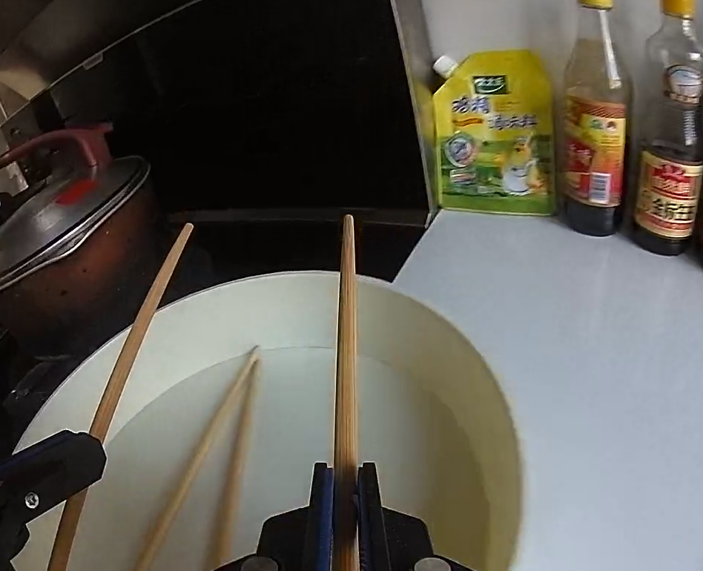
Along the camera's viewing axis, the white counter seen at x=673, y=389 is 10 inches out.
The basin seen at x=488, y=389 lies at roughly 8 inches from the camera.
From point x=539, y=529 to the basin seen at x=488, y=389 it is 3 inches.
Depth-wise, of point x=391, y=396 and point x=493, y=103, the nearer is point x=391, y=396.
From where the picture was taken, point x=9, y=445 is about 14 inches away.
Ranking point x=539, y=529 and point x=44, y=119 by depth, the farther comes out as point x=44, y=119.
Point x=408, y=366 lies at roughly 11 inches from the camera.
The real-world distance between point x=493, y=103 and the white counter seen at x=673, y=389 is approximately 13 inches.
